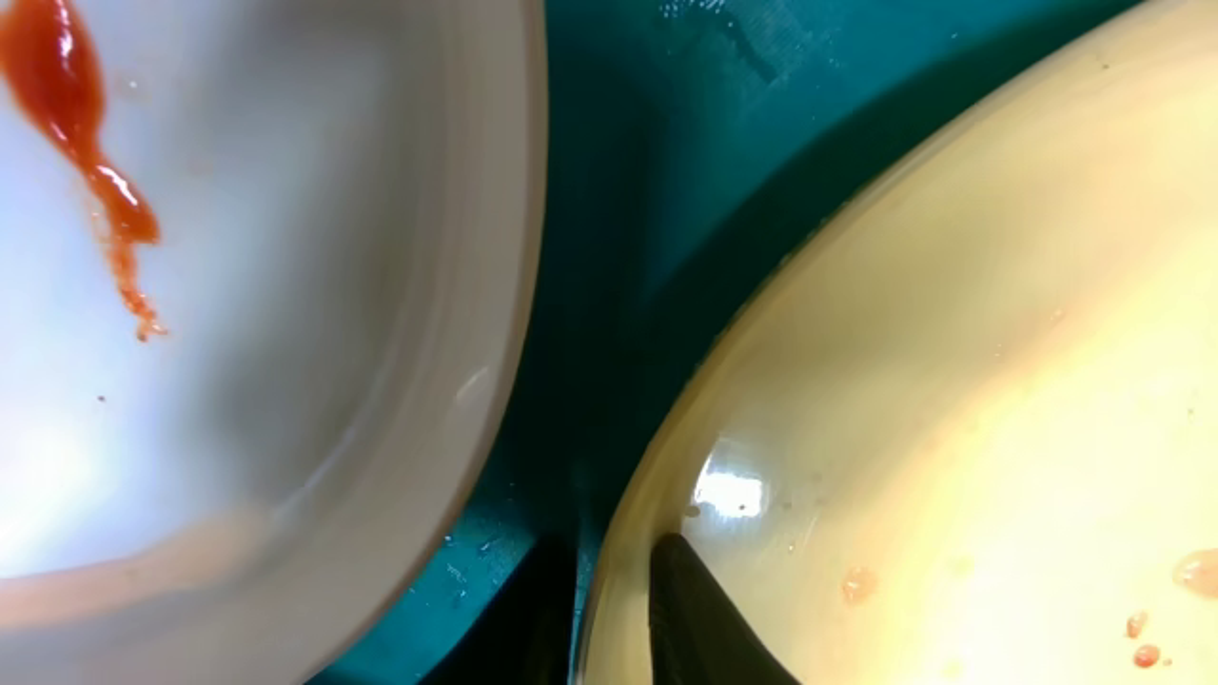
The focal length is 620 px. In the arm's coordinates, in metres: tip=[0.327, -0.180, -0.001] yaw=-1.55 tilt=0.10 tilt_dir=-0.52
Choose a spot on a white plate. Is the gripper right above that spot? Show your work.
White plate: pixel (231, 501)
Going straight down, the gripper lands at: (606, 562)
Offset right in the image ≈ -0.053 m
Offset up in the image ≈ 0.013 m
Image right, in the arm's axes = (cos(yaw), sin(yaw)) = (cos(-1.55), sin(-1.55)) = (0.021, -1.000)
Image up, in the arm's axes = (-sin(yaw), cos(yaw)) = (1.000, 0.021)
Move = offset right * image right + offset up * image up = -0.053 * (0.021, -1.000) + 0.013 * (1.000, 0.021) = (0.012, 0.053) m
Goal = tip + move = (0.327, -0.180) + (0.012, 0.053) = (0.339, -0.127) m
Distance to move = sqrt(0.012^2 + 0.053^2) = 0.054 m
Lined up (within 0.02 m)? 0.054 >= 0.02, so no
